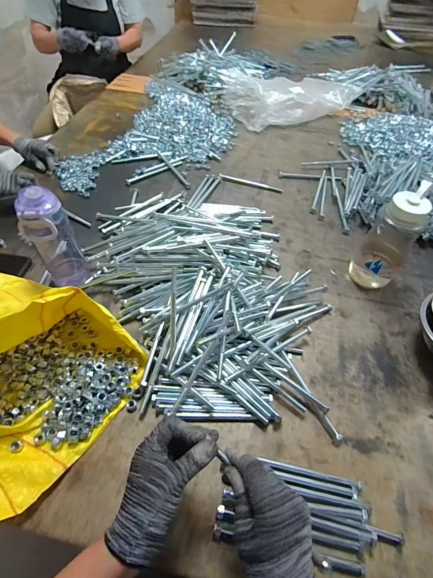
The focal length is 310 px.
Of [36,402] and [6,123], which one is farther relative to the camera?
[6,123]

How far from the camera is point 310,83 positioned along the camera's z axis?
1.281 meters

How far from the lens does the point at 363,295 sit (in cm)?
68.1

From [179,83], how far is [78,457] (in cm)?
137.1

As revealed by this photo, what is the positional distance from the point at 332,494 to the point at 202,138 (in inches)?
39.46

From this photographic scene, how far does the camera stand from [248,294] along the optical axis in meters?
0.609

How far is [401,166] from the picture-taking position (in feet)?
2.908

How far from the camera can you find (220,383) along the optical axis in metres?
0.522

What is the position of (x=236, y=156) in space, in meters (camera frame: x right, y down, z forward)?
(0.066, -0.427, 1.018)

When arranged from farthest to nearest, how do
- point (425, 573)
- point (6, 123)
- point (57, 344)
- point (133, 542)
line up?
point (6, 123) → point (57, 344) → point (425, 573) → point (133, 542)

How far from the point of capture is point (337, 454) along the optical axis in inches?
19.10

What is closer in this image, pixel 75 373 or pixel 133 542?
pixel 133 542

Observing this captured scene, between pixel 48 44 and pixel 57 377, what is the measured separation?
5.182 ft

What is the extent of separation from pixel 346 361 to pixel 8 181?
2.834ft

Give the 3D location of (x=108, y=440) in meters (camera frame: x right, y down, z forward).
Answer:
(-0.168, 0.234, 0.487)

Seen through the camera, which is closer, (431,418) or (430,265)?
(431,418)

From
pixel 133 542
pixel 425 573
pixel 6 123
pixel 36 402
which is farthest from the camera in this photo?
pixel 6 123

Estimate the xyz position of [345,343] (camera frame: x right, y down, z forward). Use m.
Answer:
(0.250, 0.105, 0.608)

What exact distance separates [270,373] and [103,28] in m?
1.735

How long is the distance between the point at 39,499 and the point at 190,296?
37.4 centimetres

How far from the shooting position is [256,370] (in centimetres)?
54.5

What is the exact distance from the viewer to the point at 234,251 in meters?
0.686

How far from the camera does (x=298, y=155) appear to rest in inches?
40.44
